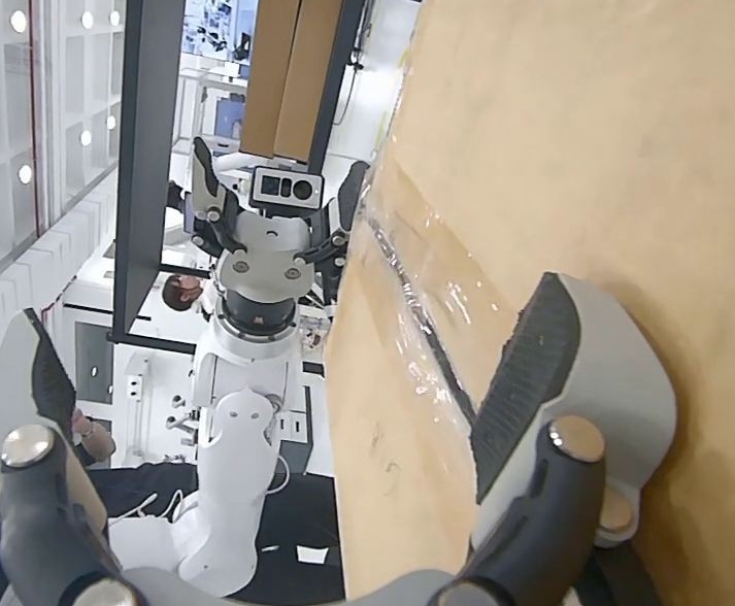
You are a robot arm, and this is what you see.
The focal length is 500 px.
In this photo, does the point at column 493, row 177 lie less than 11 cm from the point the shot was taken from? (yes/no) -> no
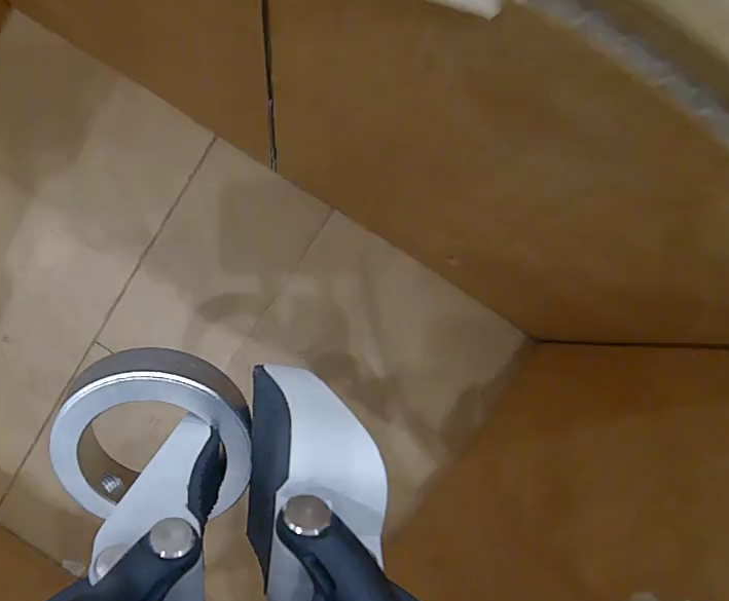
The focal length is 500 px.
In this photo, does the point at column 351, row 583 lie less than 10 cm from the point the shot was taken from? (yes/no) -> yes
